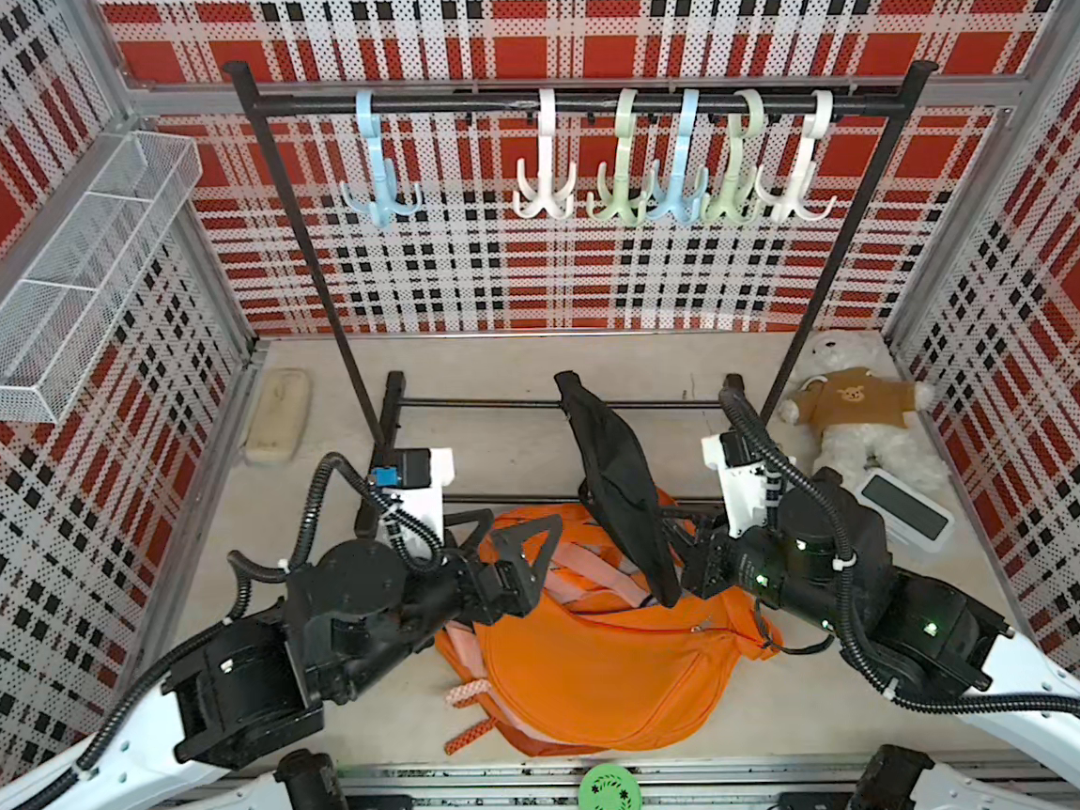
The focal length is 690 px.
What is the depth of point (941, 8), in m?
0.85
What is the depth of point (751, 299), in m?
1.24
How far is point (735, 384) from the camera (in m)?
1.15
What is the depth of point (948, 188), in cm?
104.5
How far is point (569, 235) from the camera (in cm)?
113.5
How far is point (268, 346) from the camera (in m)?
1.24
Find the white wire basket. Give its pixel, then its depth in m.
(30, 358), 0.695 m
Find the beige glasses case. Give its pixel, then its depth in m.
(284, 397), 1.100 m
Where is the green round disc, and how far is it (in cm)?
(609, 797), 73.3 cm
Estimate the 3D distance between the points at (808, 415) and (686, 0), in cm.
60.8
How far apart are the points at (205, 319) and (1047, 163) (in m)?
1.28
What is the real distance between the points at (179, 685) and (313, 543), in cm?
13.3
